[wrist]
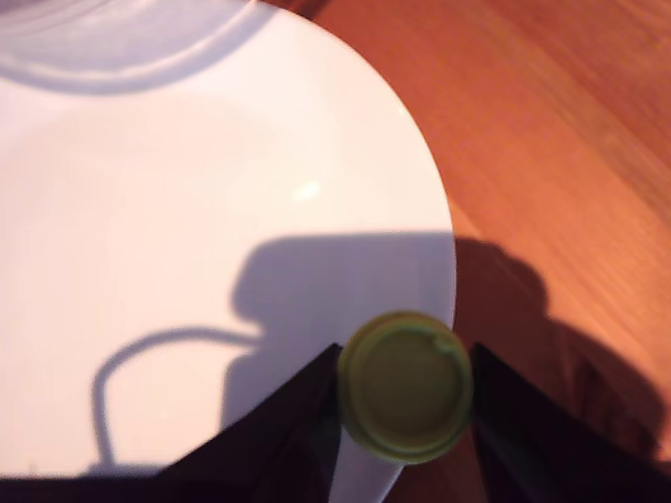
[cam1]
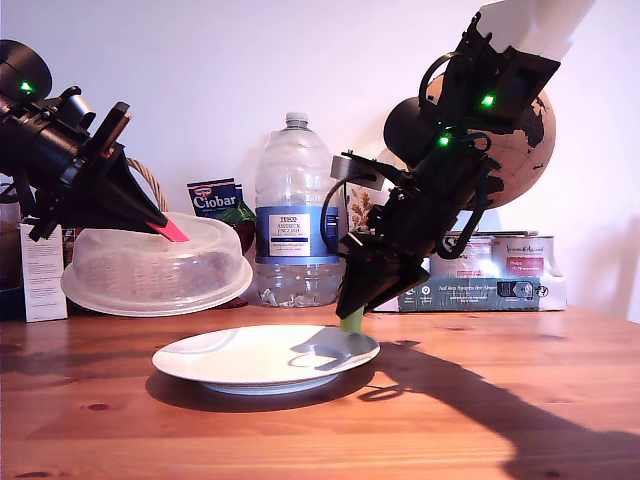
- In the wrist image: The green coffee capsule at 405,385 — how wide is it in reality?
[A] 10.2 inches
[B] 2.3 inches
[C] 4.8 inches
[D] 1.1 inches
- D
